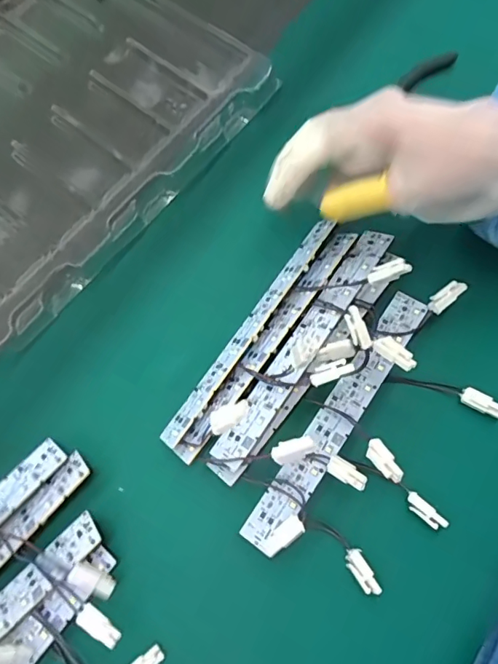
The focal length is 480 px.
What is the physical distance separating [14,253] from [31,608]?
0.787 ft

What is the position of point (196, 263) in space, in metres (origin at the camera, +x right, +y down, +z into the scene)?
(-0.041, -0.054, 0.376)

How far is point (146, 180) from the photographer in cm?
35.5

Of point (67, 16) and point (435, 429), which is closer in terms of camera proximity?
point (435, 429)

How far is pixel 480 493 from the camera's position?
1.085ft

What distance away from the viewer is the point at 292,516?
0.945ft

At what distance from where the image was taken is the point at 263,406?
11.94 inches

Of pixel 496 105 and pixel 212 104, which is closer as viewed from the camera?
pixel 496 105

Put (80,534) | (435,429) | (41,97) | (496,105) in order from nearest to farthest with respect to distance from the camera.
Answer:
(496,105)
(80,534)
(435,429)
(41,97)

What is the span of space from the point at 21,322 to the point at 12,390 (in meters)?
0.05

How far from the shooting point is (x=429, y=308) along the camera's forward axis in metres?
0.32

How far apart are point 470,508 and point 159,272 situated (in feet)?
0.92

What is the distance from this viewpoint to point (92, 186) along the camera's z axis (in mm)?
367

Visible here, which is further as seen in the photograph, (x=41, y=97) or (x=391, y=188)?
(x=41, y=97)

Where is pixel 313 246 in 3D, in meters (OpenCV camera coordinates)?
(0.046, -0.061, 0.342)

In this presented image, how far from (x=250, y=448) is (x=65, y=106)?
31.0 centimetres

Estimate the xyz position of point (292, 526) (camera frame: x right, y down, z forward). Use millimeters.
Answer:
(26, 115, 285)

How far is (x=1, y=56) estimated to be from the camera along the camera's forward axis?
1.377ft

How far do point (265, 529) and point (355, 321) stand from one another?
138 mm

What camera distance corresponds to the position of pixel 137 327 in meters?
0.37

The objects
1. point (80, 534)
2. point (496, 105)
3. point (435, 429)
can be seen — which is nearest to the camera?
point (496, 105)

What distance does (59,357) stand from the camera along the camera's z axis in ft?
1.16

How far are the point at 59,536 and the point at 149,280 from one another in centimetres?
18.8
